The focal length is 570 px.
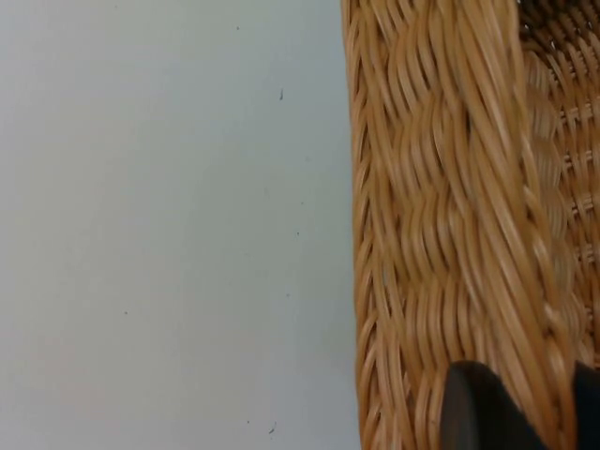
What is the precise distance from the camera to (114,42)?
0.28 m

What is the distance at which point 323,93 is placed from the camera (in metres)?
0.36

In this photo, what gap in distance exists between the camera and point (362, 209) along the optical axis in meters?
0.17

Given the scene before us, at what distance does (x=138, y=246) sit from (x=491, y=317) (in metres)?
0.19

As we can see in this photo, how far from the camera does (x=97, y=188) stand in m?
0.27

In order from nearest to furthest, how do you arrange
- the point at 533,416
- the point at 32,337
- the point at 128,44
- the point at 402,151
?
the point at 533,416 < the point at 402,151 < the point at 32,337 < the point at 128,44

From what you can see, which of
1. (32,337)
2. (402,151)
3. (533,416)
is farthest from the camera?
(32,337)

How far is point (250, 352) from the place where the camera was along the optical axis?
0.29 meters

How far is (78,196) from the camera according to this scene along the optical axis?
260mm

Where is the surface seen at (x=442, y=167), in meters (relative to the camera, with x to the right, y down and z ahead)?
(0.035, -0.017, 0.143)

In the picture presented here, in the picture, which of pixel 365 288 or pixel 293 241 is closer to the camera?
pixel 365 288

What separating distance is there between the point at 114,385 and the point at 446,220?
17.7 centimetres

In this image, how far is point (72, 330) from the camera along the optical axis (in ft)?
0.81

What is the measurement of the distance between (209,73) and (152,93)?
3.8 centimetres

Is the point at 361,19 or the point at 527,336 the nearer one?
the point at 527,336

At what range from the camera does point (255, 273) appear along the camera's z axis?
306 millimetres

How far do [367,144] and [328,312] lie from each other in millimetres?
171

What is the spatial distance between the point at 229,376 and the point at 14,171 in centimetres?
13.5

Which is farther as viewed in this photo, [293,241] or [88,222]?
[293,241]

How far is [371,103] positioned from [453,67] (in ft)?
0.12

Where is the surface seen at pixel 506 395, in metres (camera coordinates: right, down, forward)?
(0.035, 0.027, 0.099)

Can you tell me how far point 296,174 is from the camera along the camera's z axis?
0.34 m

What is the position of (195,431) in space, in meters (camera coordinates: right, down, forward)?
(-0.050, 0.092, 0.270)
